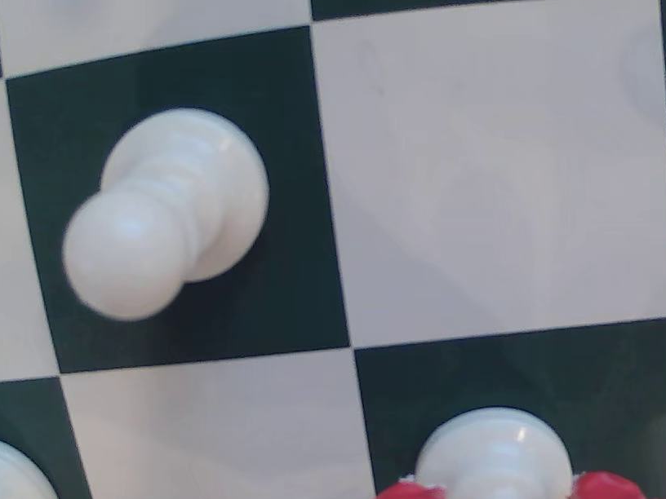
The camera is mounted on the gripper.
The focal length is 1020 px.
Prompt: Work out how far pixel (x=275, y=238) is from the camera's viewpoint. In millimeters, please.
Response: 114 mm.

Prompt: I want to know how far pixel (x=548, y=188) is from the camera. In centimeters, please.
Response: 11.0 cm.

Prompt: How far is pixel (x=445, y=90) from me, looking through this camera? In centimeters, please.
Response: 10.8 cm.

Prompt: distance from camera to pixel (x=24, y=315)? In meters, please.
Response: 0.119 m.

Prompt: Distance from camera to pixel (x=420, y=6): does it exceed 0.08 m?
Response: Yep.

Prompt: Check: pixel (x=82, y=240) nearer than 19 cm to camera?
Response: Yep.

